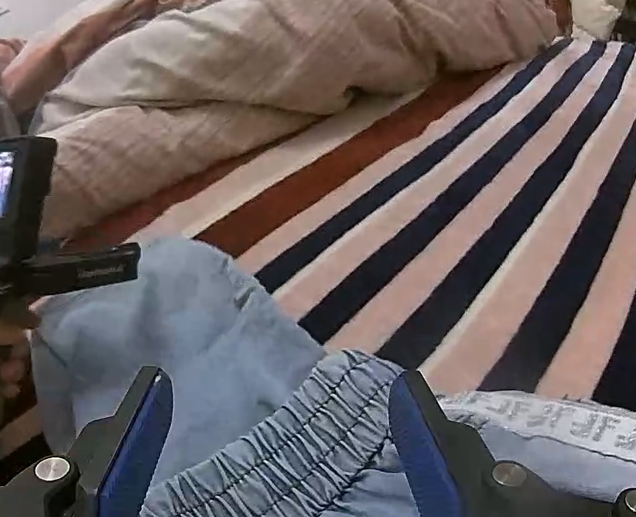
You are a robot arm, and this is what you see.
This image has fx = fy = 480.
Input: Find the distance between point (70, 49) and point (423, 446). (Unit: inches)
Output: 28.2 in
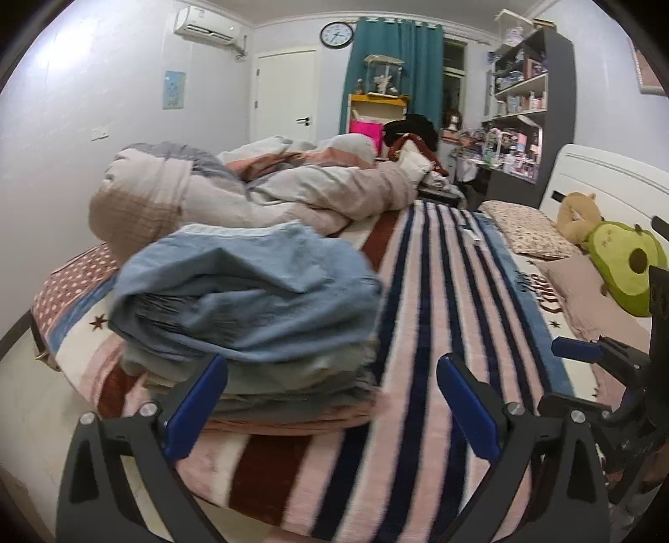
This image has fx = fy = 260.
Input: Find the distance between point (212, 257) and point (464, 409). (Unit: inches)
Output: 8.6 in
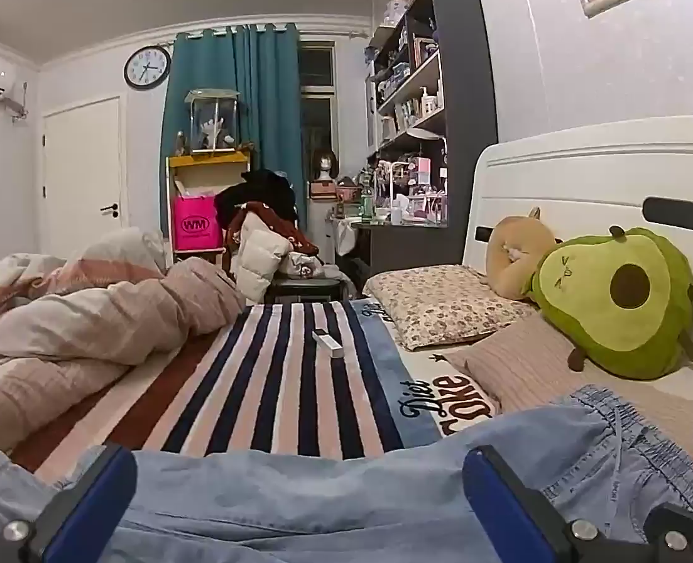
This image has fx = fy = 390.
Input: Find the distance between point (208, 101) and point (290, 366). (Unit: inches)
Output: 96.9 in
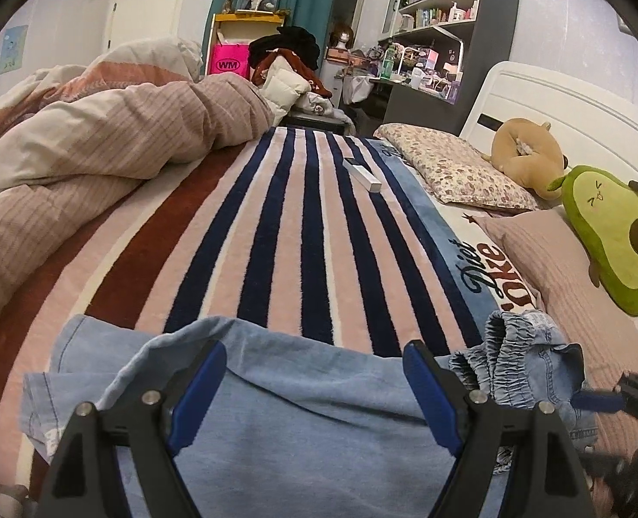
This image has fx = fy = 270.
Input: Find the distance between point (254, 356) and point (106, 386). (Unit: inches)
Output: 5.5 in
